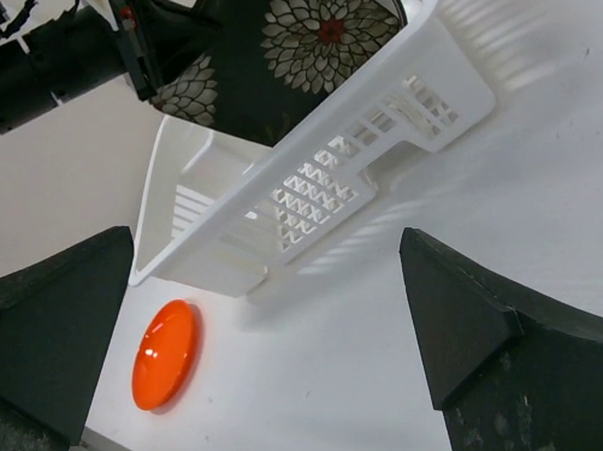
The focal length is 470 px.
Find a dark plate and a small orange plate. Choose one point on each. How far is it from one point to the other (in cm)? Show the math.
Dark plate: at (296, 35), depth ≈ 45.0 cm
Small orange plate: at (166, 354), depth ≈ 66.5 cm
Difference across the image ≈ 42.4 cm
Depth difference = 66.5 - 45.0 = 21.5 cm
Distance = sqrt(difference across the image^2 + depth difference^2) = sqrt(42.4^2 + 21.5^2) = 47.5 cm
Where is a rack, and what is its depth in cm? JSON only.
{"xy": [352, 190], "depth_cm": 47.5}
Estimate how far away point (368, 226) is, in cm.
48.7
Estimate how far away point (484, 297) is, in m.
0.090
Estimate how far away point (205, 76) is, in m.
0.452
